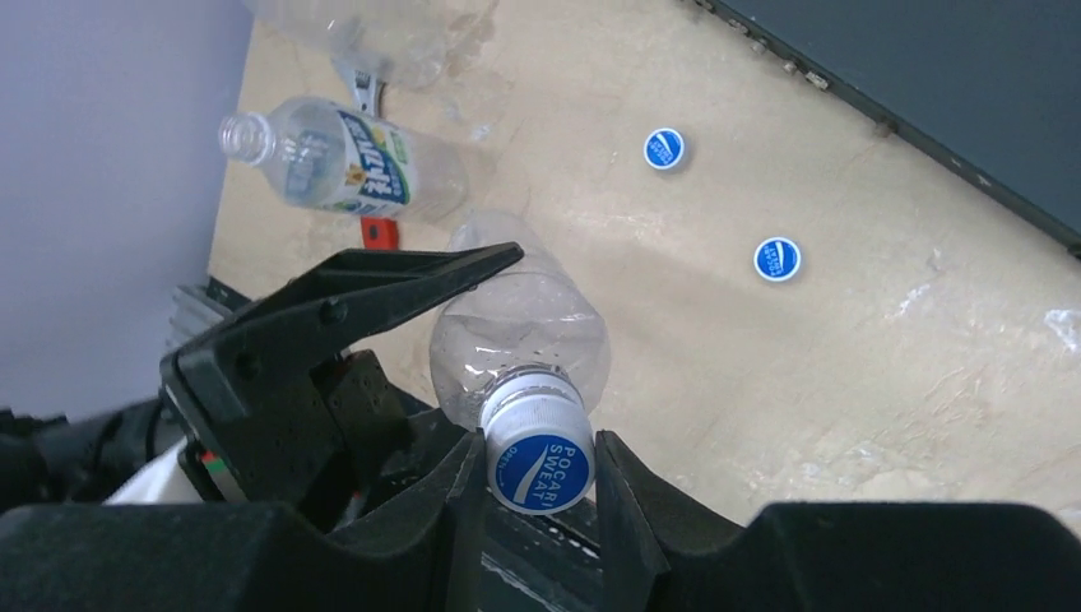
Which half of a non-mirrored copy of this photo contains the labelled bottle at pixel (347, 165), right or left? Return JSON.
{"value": "left"}
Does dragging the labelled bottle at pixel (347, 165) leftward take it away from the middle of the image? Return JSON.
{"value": "yes"}
